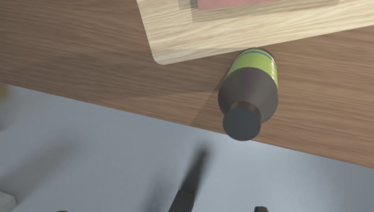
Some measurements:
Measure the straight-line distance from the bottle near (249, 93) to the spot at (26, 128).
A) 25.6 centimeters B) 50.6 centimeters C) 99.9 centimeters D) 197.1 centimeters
D)
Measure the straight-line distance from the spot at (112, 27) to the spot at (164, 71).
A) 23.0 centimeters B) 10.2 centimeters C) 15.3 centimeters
B)
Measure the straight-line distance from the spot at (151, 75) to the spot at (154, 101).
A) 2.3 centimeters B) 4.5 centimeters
B)
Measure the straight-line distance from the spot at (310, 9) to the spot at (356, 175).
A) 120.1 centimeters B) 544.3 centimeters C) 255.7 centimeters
A)
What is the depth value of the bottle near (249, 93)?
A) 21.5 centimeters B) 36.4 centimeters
A)
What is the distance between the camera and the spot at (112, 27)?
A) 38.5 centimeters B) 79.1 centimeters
A)
